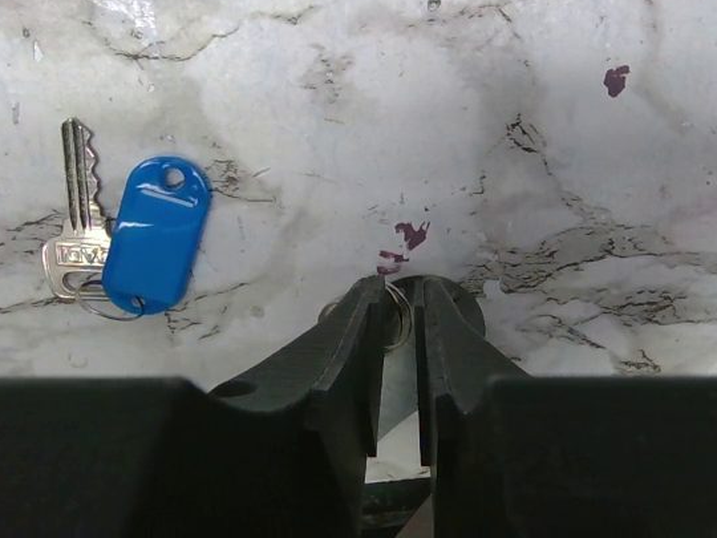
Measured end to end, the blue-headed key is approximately 4.8 centimeters.
